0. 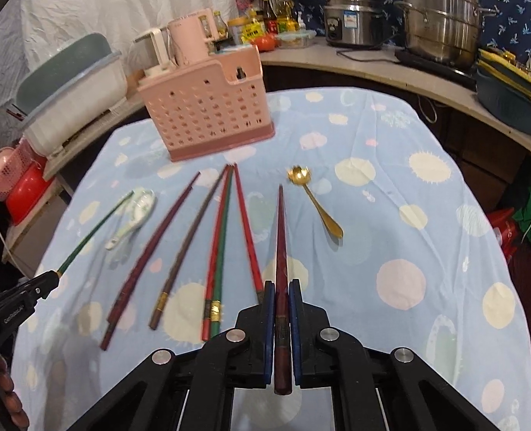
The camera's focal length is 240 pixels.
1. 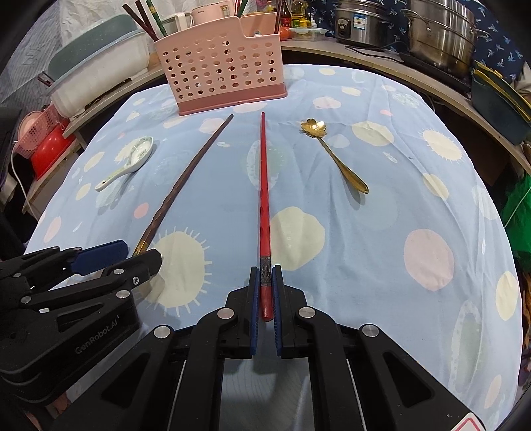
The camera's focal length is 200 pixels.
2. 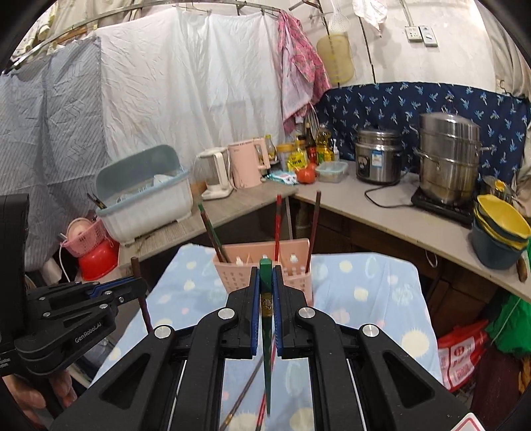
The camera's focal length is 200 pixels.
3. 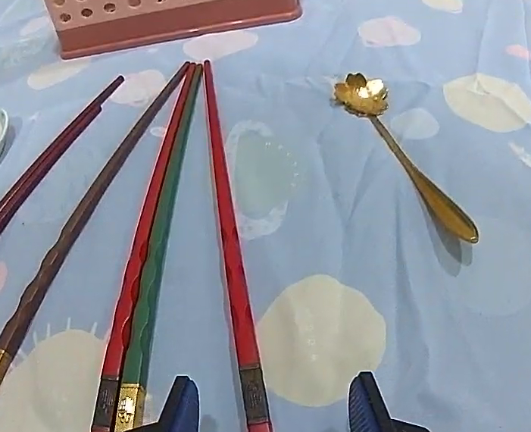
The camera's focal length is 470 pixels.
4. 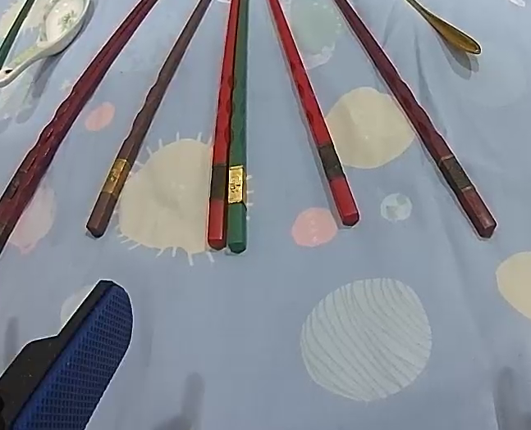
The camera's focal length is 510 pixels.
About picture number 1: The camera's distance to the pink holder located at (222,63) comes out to 22.2 centimetres.
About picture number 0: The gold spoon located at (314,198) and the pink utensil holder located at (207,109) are 20.6 centimetres apart.
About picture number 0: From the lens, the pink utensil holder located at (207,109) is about 32.4 centimetres away.
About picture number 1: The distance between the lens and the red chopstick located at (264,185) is 16.5 centimetres.
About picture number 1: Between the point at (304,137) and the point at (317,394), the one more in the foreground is the point at (317,394).
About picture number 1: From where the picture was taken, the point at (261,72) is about 24.1 centimetres away.
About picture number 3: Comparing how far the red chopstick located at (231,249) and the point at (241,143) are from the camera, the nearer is the red chopstick located at (231,249).
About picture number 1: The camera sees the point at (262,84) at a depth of 25.7 centimetres.
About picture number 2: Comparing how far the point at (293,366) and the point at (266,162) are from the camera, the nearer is the point at (293,366).
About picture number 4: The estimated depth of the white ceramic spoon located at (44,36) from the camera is 31.0 centimetres.
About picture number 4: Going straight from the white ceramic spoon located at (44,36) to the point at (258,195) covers 20.4 centimetres.
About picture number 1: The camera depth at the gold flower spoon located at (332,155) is 17.9 centimetres.
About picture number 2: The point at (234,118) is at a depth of 104.5 centimetres.
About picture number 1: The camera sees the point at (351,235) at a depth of 13.5 centimetres.
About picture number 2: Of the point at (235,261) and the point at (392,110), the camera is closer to the point at (235,261).
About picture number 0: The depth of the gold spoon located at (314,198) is 26.4 centimetres.
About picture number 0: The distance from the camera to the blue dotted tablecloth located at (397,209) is 22.8 centimetres.
